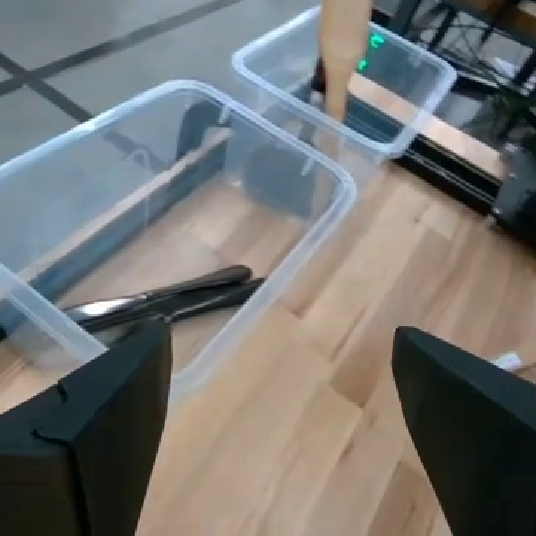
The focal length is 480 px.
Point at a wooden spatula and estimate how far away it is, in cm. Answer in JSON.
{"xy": [341, 43], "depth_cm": 58.1}
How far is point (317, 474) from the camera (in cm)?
38.9
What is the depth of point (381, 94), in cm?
78.2
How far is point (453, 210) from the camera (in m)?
0.66
